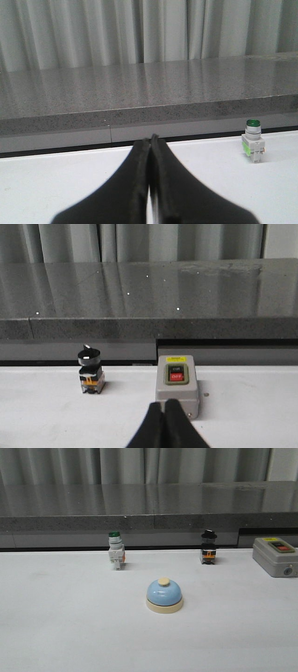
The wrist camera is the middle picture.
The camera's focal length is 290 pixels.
Q1. Okay, and how long is the black-capped switch at column 89, row 377 (cm)?
A1. 7.6 centimeters.

Q2. How much jaw opening does the black-capped switch at column 89, row 377 require (cm)?
A2. 3.6 centimeters.

Q3. What's the range from the camera to the black-capped switch at column 89, row 377 (cm)?
A3. 44.8 centimeters.

